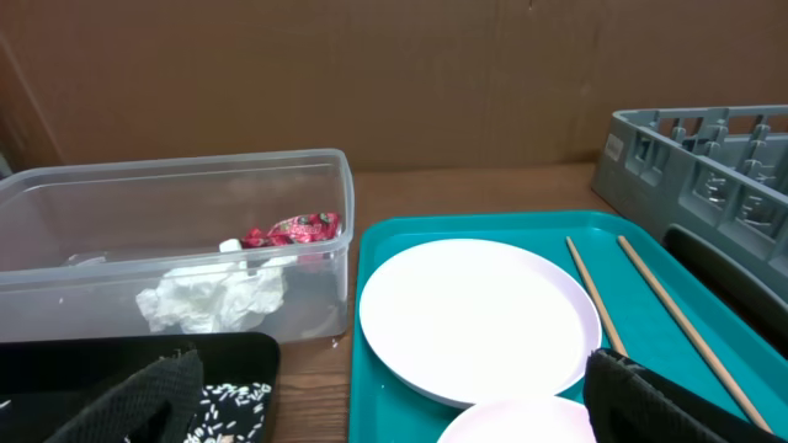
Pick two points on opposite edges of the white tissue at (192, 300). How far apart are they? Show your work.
True size ≈ 9.6 cm
Edges: (140, 306), (283, 291)
Apparent size = √((283 − 140)² + (306 − 291)²) = 144 px
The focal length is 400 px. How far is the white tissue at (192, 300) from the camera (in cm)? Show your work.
Depth = focal length × true size ÷ apparent size = 400 × 9.6 ÷ 144 = 26.7 cm
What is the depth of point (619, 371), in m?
0.082
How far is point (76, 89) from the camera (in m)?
0.550
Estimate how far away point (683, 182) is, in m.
0.397
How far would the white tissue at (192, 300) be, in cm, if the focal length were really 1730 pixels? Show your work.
Depth = focal length × true size ÷ apparent size = 1730 × 9.6 ÷ 144 = 115.3 cm
